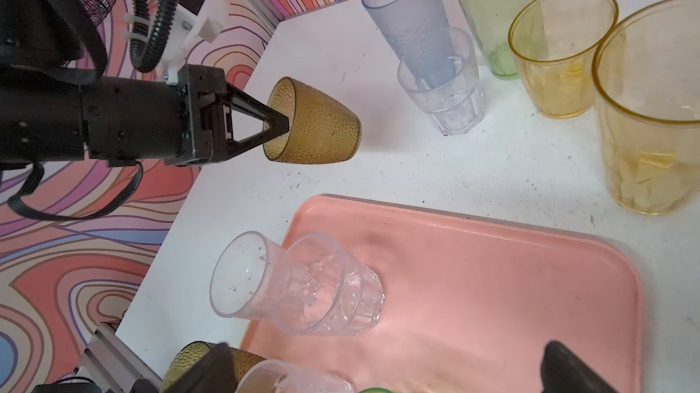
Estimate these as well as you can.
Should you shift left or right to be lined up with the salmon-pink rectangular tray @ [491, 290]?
Right

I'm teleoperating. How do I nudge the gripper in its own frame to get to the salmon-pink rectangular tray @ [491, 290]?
Right by 0.102 m / down by 0.130 m / forward by 0.155 m

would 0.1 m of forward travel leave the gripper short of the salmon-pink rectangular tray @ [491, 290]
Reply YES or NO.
YES

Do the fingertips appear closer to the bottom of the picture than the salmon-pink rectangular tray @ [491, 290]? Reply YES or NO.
YES

